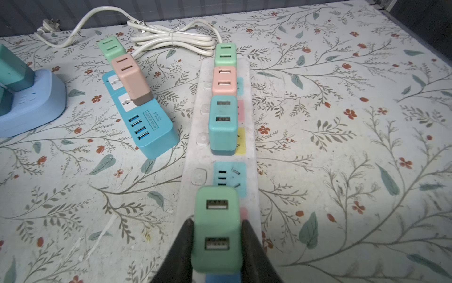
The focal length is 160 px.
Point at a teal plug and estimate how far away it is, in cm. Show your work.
Location: (222, 122)
Opposite edges: (208, 123), (237, 124)
Size in the image = √((237 − 208)² + (124 − 123)²) = 29 px
Actual size ≈ 2.5 cm
Depth = focal length × actual size ÷ size in the image = 160 × 2.5 ÷ 29 = 13.8 cm
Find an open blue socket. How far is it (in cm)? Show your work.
Location: (229, 176)
Opposite edges: (213, 180), (246, 180)
Size in the image = 246 − 213 = 33 px
Actual size ≈ 3.4 cm
Depth = focal length × actual size ÷ size in the image = 160 × 3.4 ÷ 33 = 16.5 cm
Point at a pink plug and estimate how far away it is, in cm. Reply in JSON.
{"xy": [224, 81], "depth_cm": 16.2}
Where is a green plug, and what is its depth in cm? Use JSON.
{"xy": [216, 230], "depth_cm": 8.2}
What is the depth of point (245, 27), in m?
0.359
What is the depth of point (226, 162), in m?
0.168
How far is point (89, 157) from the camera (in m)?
0.214
